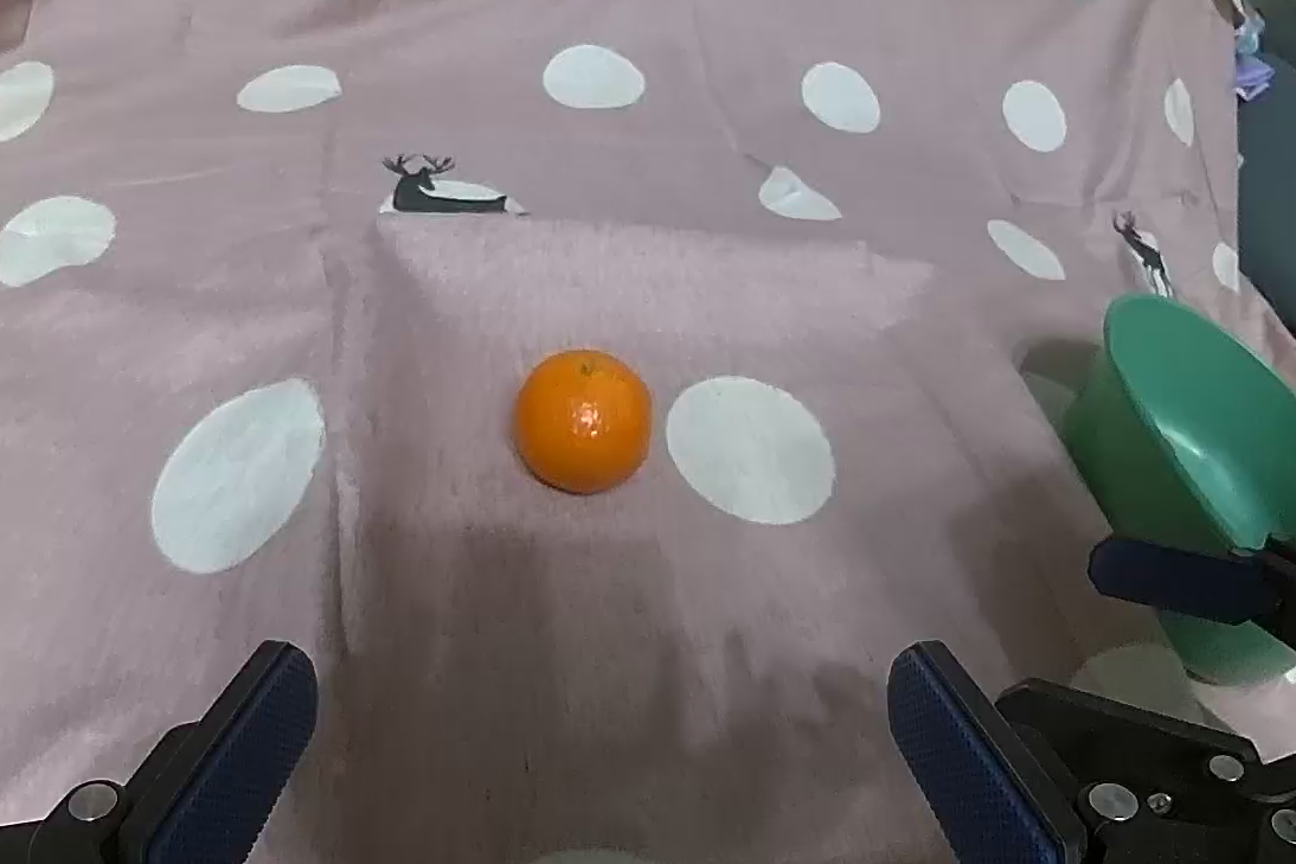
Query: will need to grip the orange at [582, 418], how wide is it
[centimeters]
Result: Looks like 4.3 centimeters.
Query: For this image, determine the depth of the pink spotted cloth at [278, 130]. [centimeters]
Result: About 36.2 centimeters from the camera.
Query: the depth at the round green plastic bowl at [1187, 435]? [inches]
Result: Roughly 12.8 inches.
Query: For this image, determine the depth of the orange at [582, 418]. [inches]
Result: The depth is 8.7 inches.
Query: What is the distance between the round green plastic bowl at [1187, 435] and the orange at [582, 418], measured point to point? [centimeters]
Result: My estimate is 36.0 centimeters.
